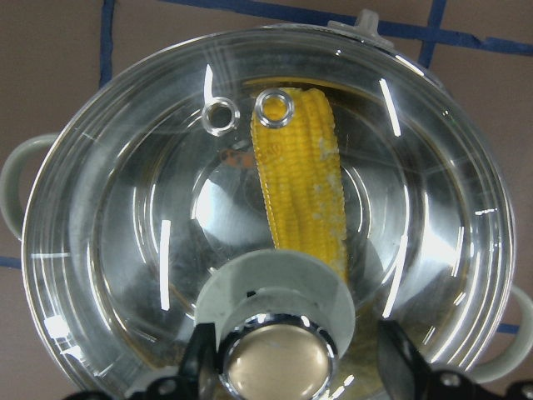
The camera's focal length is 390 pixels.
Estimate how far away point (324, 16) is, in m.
0.288
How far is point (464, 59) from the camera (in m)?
0.294
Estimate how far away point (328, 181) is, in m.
0.227
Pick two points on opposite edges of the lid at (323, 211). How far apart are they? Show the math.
True size ~ 23.8 cm
Edges: (29, 208), (511, 213)
Size in pixels = sqrt((511 - 29)**2 + (213 - 208)**2) = 482 px
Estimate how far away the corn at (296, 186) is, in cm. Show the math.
True size ~ 4.7 cm
Edges: (262, 191), (340, 180)
Size in pixels = sqrt((340 - 262)**2 + (191 - 180)**2) = 79 px
Depth = focal length * true size / size in pixels = 390 * 4.7 / 79 = 23.2 cm
